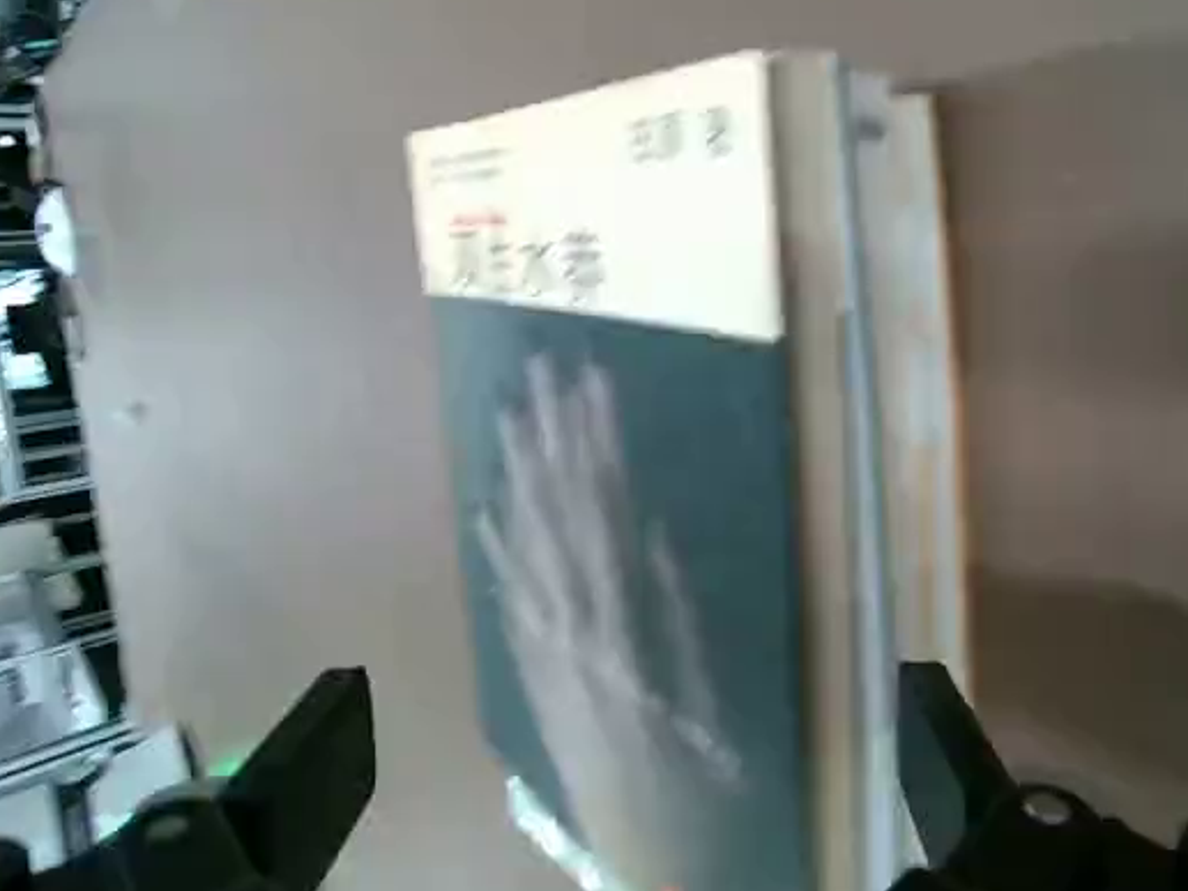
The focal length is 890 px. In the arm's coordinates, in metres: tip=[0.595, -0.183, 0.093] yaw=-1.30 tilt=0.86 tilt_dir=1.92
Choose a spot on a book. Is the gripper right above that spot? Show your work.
Book: at (622, 493)
Spot straight below the gripper: (773, 612)
Error right in the image ≈ -0.052 m
Error up in the image ≈ 0.011 m
Image right, in the arm's axes = (cos(yaw), sin(yaw)) = (cos(-1.30), sin(-1.30)) = (0.267, -0.964)
Image up, in the arm's axes = (-sin(yaw), cos(yaw)) = (0.964, 0.267)
Move = error right · image right + error up · image up = -0.052 · (0.267, -0.964) + 0.011 · (0.964, 0.267) = (-0.003, 0.053) m
Goal = tip + move = (0.595, -0.183) + (-0.003, 0.053) = (0.592, -0.130) m
Distance to move = √((-0.003)² + 0.053²) = 0.053 m
Lined up (within 0.02 m)? 0.053 ≥ 0.02, so no
